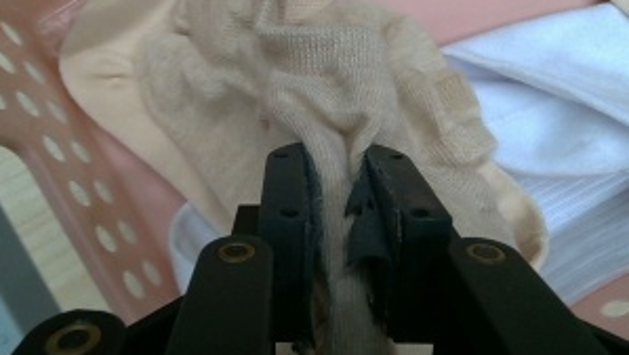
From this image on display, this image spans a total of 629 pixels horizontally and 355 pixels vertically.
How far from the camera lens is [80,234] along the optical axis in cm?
11.6

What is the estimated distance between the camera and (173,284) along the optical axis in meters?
0.15

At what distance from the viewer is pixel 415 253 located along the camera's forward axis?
0.255 feet

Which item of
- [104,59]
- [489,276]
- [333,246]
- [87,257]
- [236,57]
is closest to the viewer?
[489,276]

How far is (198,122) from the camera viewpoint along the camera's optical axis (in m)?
0.15

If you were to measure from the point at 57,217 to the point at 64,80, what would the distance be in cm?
6.3

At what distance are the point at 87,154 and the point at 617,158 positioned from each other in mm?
169

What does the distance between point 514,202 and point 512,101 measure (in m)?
0.04

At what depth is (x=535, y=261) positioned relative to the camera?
0.12 metres

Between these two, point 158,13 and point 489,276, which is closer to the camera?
point 489,276

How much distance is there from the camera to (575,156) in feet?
0.49

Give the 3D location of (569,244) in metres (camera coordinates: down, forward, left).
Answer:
(0.024, 0.168, -0.091)

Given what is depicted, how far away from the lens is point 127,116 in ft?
0.52

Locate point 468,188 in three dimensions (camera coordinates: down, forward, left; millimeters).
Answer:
(3, 123, -41)

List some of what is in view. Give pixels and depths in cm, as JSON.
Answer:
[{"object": "white cloth", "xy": [611, 129], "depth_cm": 14.5}, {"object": "beige knitted sock", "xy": [325, 78], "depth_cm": 11.7}]

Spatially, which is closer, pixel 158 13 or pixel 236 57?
pixel 236 57

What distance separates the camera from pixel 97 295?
6.52 inches

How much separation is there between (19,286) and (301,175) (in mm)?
60
